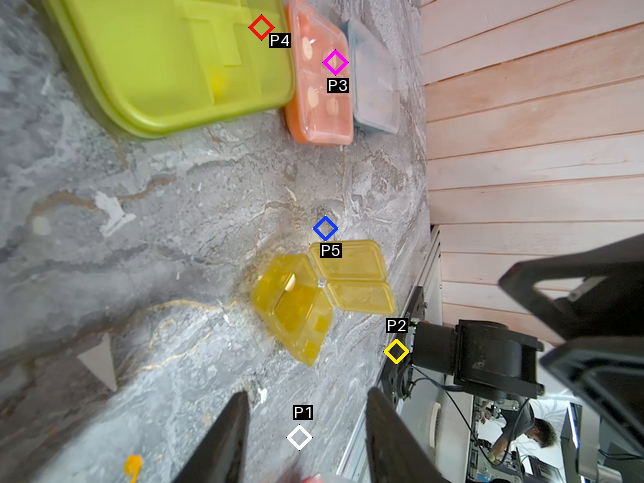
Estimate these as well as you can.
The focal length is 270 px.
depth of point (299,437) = 19.1 cm
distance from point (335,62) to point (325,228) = 10.5 cm
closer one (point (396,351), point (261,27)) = point (261,27)
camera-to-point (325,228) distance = 21.4 cm
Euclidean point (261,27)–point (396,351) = 36.2 cm
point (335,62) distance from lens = 17.8 cm
